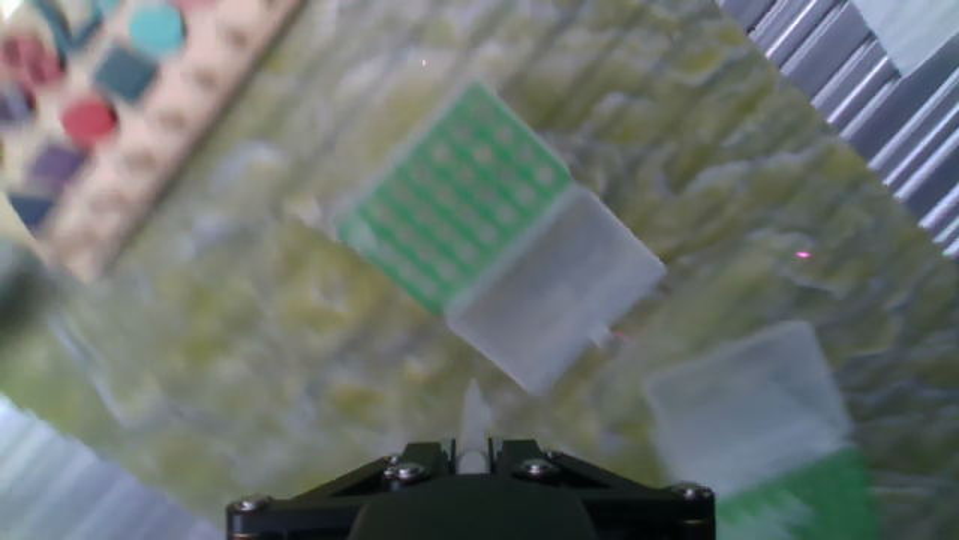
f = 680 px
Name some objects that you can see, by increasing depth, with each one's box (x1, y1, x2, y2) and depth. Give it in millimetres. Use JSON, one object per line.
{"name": "red wooden block", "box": [0, 33, 64, 92], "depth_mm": 461}
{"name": "purple wooden block", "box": [0, 86, 34, 126], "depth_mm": 470}
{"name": "teal wooden block", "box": [94, 45, 159, 105], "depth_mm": 472}
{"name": "wooden shape puzzle board", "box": [0, 0, 300, 280], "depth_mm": 478}
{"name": "red wooden block", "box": [60, 96, 117, 148], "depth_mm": 479}
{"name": "purple wooden block", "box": [27, 142, 88, 194], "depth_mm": 486}

